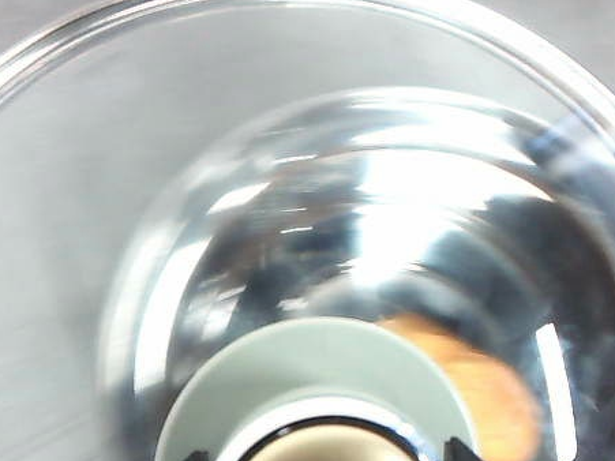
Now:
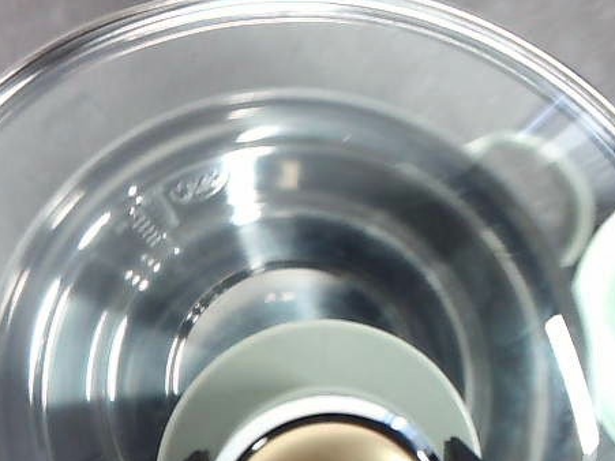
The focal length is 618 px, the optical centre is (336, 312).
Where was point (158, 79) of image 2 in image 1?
[269, 65]
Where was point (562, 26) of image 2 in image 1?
out of view
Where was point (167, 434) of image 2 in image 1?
moved
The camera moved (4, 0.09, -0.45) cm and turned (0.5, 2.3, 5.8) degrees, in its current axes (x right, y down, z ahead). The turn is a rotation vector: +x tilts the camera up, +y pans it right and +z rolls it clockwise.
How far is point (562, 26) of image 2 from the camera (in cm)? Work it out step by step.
Same point in image 1: out of view, so can't triangulate
Depth ≈ 43.1 cm
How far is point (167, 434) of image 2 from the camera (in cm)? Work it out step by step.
Same point in image 1: it moved, so can't triangulate
Depth ≈ 13.0 cm
